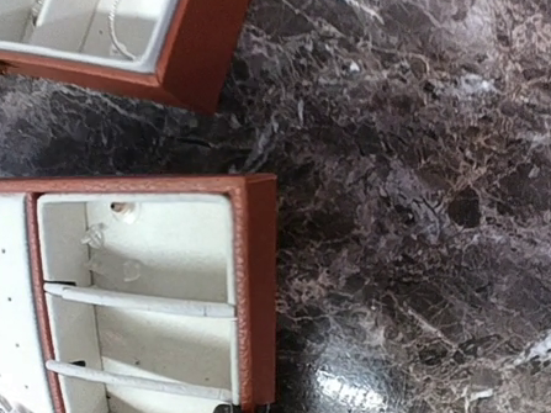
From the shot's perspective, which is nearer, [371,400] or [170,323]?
[170,323]

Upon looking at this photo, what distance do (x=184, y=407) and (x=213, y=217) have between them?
2.16 inches

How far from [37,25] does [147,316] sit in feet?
0.514

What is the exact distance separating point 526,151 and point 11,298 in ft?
0.668

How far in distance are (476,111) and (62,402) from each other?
0.628ft

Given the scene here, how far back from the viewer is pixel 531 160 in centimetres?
16.5

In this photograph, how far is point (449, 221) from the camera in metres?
0.173

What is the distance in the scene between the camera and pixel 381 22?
177mm

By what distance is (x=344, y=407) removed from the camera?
0.599ft

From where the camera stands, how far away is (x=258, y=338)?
0.303 ft

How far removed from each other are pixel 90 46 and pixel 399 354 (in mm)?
222

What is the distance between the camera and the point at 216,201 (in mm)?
84

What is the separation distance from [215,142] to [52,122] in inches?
3.95

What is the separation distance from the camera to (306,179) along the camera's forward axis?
0.185 m

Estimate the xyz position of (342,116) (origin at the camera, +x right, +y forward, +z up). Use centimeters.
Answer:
(2.9, 18.2, 3.9)

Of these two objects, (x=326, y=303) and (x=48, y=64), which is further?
(x=326, y=303)

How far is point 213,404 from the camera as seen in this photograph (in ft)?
0.329

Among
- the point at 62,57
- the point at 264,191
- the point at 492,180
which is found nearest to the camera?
the point at 264,191

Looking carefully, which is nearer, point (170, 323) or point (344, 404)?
point (170, 323)

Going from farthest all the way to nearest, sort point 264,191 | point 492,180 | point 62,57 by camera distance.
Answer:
1. point 492,180
2. point 62,57
3. point 264,191

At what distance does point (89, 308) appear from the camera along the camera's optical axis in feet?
0.352

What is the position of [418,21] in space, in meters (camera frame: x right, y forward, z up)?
(0.066, 0.174, 0.084)

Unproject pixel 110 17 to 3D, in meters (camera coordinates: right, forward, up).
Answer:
(-0.088, 0.200, 0.102)
